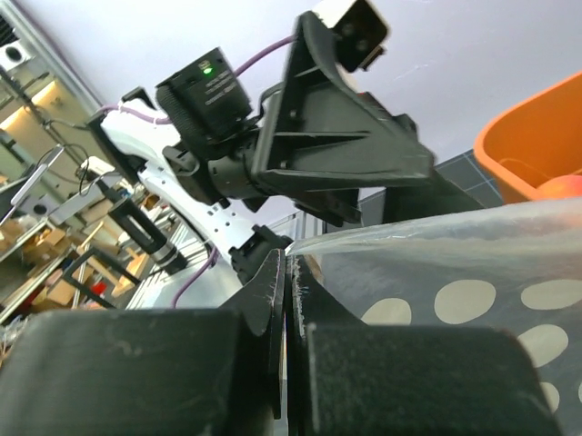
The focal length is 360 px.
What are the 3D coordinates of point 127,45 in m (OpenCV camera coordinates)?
(-0.317, -0.331, 0.679)

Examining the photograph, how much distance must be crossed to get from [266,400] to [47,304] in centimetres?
441.7

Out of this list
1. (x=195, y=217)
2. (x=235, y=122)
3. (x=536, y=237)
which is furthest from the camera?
(x=195, y=217)

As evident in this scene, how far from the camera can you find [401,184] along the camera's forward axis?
0.498ft

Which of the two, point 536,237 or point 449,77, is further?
point 449,77

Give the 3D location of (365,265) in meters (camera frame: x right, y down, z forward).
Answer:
(0.028, 0.019, 0.137)

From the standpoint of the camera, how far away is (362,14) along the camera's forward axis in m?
0.245

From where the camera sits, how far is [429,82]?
0.644 m

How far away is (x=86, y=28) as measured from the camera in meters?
0.671

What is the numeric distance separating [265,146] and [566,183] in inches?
13.15

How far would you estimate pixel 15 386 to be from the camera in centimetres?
3.0

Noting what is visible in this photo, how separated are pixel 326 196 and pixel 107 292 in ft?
12.464

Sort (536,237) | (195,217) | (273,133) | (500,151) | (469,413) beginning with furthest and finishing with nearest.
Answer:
1. (195,217)
2. (500,151)
3. (273,133)
4. (536,237)
5. (469,413)

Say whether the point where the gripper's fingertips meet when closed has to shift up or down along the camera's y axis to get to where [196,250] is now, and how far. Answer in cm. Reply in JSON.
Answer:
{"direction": "down", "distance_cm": 7.5}

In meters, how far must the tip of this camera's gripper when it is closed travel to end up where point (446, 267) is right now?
0.063

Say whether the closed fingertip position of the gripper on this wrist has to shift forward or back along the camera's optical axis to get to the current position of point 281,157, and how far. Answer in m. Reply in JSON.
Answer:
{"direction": "forward", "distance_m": 0.037}

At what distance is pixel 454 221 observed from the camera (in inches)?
5.22

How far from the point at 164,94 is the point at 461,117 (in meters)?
0.592

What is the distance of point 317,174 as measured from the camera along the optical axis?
0.172 metres

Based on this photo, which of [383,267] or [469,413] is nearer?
[469,413]

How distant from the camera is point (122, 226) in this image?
0.845m

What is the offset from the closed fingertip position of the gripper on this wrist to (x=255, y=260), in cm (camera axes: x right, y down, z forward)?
(-4.6, 4.0, 33.1)

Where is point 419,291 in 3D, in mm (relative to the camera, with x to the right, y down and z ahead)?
(51, 29, 141)

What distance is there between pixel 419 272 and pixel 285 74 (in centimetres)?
12.7

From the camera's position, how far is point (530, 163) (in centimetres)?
39.0

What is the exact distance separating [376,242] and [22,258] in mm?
5119

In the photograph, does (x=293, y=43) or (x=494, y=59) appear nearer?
(x=293, y=43)
